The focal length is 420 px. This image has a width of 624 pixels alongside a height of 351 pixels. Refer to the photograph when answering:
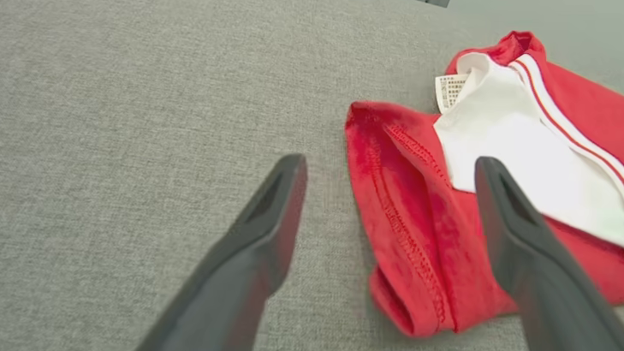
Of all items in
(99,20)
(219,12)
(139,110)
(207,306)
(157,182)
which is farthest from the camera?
(219,12)

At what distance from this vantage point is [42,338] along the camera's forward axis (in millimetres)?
156

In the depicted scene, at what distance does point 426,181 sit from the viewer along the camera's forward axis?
7.66 inches

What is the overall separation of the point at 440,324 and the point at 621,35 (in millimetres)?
861

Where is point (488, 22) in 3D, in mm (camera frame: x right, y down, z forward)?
(183, -160, 400)

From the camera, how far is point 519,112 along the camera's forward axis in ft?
0.774

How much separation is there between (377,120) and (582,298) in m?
0.161

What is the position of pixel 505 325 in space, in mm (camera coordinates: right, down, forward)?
(86, 68, 178)

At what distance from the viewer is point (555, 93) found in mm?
258

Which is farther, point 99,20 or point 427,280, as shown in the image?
point 99,20

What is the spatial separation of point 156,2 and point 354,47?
0.474 feet

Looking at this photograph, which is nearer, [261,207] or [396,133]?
[261,207]

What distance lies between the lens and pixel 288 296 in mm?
175

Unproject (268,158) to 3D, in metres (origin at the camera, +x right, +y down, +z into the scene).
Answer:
(-0.021, -0.009, 0.218)

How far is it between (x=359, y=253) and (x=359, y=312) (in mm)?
27

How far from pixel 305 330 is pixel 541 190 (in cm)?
14.1

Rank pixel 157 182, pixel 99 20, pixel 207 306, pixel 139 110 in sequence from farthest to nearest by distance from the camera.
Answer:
1. pixel 99 20
2. pixel 139 110
3. pixel 157 182
4. pixel 207 306

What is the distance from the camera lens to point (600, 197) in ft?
0.680

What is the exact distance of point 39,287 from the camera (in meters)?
0.165

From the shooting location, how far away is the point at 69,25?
0.267 metres

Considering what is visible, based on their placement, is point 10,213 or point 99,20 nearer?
point 10,213

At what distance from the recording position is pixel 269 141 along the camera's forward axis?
0.737ft

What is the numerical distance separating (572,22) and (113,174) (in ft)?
2.739
